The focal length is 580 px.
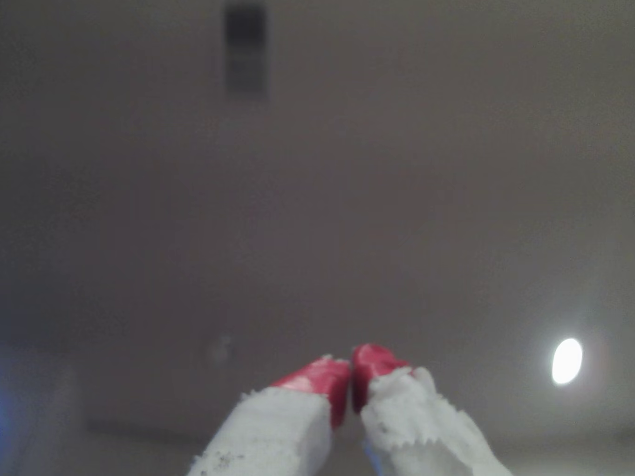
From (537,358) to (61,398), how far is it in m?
0.713

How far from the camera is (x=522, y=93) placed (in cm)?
56.3

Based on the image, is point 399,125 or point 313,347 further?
point 313,347

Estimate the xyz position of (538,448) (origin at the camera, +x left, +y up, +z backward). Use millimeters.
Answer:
(-361, -340, -810)

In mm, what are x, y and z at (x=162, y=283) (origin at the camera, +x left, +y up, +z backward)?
(189, -56, -686)

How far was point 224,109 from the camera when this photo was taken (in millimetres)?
585

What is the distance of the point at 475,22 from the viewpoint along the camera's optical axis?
530 mm

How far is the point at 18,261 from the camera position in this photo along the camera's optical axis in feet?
2.233

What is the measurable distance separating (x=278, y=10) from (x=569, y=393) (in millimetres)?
655

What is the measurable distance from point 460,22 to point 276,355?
1.522ft

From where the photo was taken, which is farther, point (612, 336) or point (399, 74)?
point (612, 336)

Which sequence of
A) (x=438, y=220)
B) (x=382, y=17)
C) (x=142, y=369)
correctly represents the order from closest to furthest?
(x=382, y=17), (x=438, y=220), (x=142, y=369)

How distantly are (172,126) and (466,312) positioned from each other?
410 millimetres

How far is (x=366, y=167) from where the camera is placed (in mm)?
609

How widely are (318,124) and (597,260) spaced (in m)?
0.388

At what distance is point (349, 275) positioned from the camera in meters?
0.669

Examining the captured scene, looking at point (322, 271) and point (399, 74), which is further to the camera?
point (322, 271)

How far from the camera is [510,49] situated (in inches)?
21.28

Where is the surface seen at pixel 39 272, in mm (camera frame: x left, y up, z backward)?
(368, -46, -687)

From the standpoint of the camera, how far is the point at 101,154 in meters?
0.611

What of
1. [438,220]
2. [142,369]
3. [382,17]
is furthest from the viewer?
[142,369]

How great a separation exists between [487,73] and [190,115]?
0.316 metres

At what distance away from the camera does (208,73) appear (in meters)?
0.568
